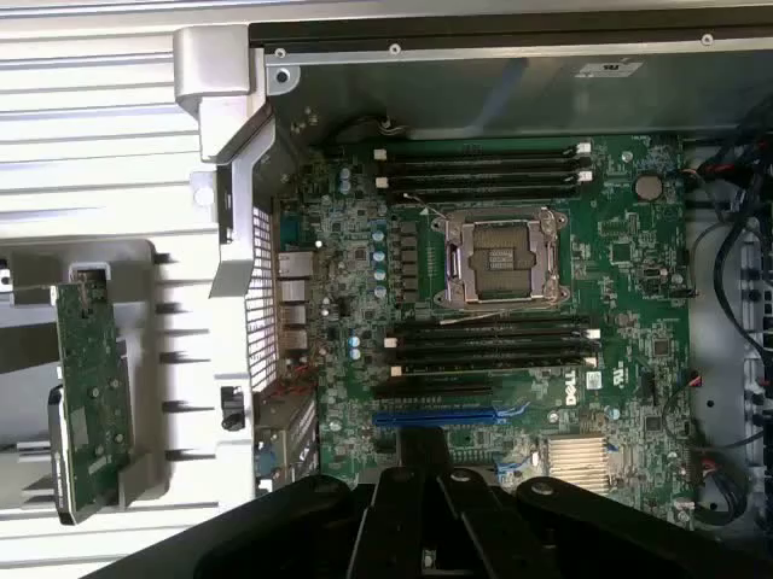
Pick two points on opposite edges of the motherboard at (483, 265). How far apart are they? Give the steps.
Actual span ≈ 24.8 cm
Edges: (480, 140), (489, 469)
Span in pixels = √((489 − 480)² + (469 − 140)²) = 329 px
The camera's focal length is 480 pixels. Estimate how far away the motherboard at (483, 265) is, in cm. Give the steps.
Depth = focal length × actual span ÷ span in pixels = 480 × 24.8 ÷ 329 = 36.2 cm
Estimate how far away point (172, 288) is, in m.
0.38
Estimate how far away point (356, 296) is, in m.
0.36
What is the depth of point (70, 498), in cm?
30.1
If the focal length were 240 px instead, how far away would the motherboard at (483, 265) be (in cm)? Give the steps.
Depth = focal length × actual span ÷ span in pixels = 240 × 24.8 ÷ 329 = 18.1 cm
